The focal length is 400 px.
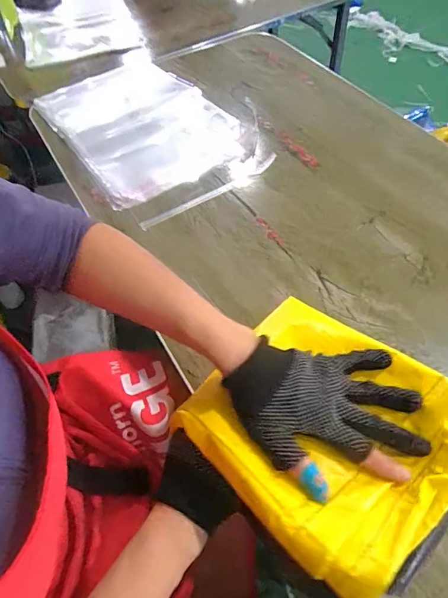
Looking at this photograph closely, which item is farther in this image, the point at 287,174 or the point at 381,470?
the point at 287,174

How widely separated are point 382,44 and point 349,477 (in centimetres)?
199.5

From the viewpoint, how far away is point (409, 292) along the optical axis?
0.529 metres

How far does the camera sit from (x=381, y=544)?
11.22 inches

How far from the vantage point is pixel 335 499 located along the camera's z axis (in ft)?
1.011

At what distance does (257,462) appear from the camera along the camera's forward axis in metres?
0.326

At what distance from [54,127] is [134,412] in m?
0.565

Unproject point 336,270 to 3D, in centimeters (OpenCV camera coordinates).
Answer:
(15.5, -3.9, 55.7)

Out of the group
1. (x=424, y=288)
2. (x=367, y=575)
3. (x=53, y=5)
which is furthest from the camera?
(x=53, y=5)

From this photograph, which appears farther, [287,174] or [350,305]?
[287,174]

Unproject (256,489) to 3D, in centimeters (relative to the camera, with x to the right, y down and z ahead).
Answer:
(2.6, 14.7, 31.3)

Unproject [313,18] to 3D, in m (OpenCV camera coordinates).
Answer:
(0.261, -0.822, 1.181)

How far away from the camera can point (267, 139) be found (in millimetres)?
709

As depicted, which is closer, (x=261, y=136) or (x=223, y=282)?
(x=223, y=282)

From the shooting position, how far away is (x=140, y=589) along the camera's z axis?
32.2cm

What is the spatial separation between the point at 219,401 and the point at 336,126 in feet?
1.972

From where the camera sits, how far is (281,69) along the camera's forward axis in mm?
833

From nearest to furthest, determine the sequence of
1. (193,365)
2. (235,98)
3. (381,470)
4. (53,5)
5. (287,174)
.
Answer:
(381,470) < (193,365) < (287,174) < (235,98) < (53,5)

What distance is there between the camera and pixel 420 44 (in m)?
1.701

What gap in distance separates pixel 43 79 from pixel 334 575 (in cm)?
105.3

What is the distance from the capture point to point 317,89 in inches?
31.87

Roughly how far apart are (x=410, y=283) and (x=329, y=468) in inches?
12.20

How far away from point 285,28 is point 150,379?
1.160 m
